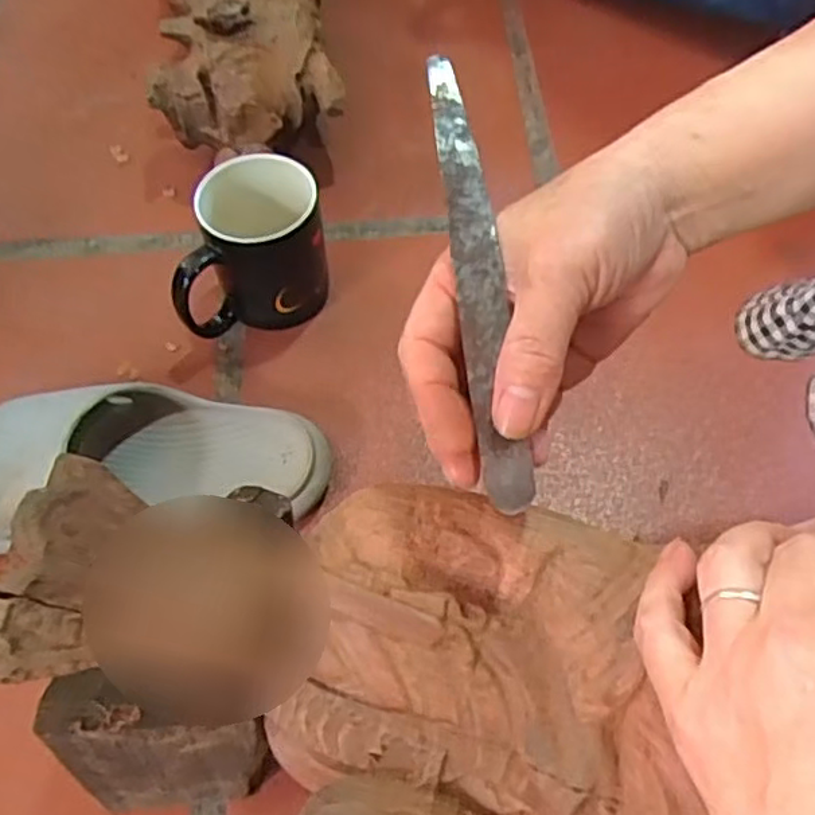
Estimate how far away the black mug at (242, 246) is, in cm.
55.1
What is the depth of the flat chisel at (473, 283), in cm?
29.4
